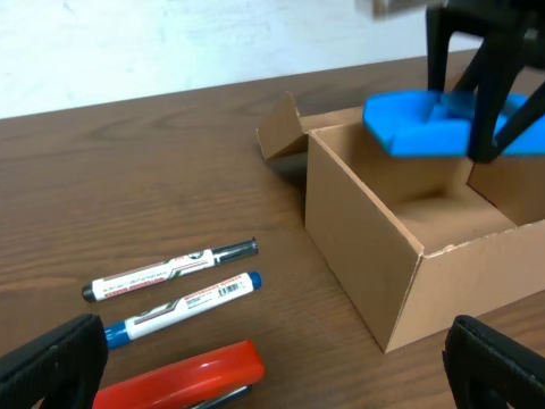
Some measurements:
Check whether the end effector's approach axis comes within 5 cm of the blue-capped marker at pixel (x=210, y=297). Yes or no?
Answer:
No.
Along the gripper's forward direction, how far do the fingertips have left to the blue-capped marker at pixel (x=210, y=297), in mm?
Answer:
About 143 mm.
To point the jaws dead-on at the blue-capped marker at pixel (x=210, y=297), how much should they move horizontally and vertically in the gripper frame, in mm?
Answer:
45 mm to the left / 108 mm down.
